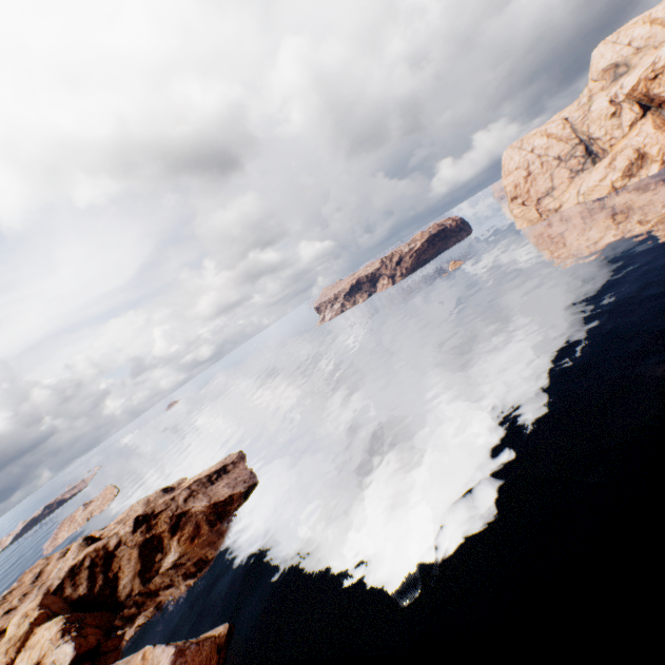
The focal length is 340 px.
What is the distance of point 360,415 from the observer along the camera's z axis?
67575 mm

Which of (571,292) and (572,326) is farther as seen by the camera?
(571,292)

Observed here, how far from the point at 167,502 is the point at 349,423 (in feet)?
125

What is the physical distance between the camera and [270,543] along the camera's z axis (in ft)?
160

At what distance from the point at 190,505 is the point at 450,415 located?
1985 inches

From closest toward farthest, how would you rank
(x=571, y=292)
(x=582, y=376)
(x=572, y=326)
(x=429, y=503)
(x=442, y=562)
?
(x=442, y=562), (x=429, y=503), (x=582, y=376), (x=572, y=326), (x=571, y=292)

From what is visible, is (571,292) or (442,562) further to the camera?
(571,292)

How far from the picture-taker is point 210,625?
1630 inches

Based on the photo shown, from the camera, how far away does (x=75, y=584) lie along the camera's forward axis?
57.7 meters

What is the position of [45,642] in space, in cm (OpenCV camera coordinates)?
(-3907, 4230, 4571)

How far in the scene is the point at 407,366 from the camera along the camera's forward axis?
75755 mm

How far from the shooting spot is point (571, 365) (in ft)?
147

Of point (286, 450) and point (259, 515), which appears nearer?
point (259, 515)

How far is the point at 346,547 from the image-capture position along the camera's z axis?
39816 millimetres

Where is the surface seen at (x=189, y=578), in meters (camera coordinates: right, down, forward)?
(-22.52, 38.66, 52.75)

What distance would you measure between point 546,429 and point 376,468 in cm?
2298

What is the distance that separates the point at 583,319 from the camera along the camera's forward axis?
52459 millimetres

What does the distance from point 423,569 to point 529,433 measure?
1915 cm

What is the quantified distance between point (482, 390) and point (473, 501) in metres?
20.1

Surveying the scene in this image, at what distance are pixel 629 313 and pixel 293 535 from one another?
186 ft

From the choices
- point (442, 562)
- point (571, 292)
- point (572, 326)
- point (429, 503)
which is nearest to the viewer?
point (442, 562)

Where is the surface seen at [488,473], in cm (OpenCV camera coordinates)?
(1727, 1573, 3735)

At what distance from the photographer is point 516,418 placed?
42.2 meters
